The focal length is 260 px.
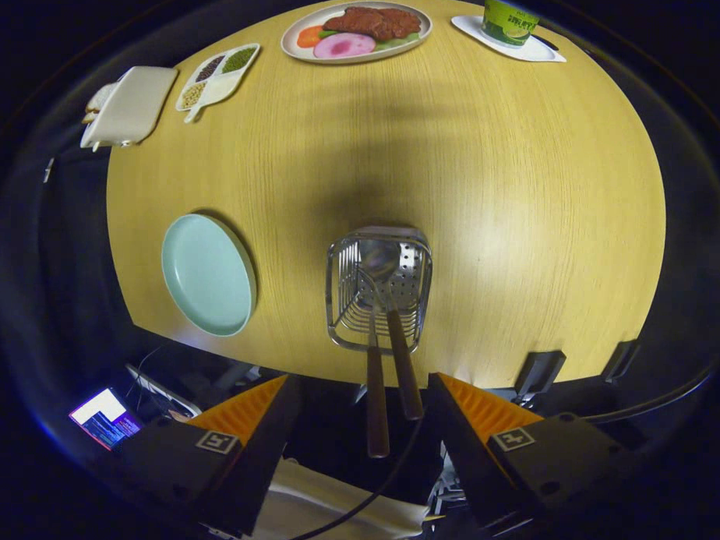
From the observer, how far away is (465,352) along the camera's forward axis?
28.2 centimetres

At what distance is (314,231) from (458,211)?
6.30 inches

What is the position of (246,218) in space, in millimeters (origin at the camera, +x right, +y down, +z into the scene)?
(-149, -79, 307)

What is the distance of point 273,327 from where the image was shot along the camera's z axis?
1.143 feet

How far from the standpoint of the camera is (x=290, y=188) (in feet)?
0.919

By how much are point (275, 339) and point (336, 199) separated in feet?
0.803

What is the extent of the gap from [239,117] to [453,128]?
0.283 m

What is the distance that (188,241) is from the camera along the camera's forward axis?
1.112ft

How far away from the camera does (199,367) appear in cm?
107.5

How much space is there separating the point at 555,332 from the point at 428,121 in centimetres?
32.1

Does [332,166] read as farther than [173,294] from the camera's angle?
No

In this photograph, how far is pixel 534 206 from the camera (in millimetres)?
215

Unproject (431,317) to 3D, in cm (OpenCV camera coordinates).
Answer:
(8.2, 6.2, 28.0)

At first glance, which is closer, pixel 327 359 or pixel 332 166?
pixel 332 166

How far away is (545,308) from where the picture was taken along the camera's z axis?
0.240 m

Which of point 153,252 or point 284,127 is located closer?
point 284,127

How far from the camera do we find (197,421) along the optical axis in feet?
0.246

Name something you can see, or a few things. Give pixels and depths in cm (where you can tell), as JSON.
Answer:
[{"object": "green cup", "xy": [510, 19]}, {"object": "pale green plate", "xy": [208, 273], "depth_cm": 35.0}, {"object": "white tray", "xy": [130, 107]}, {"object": "wire cutlery holder", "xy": [379, 287]}, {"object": "wooden table", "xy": [524, 186], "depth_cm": 21.2}, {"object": "spoon", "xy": [399, 342]}]
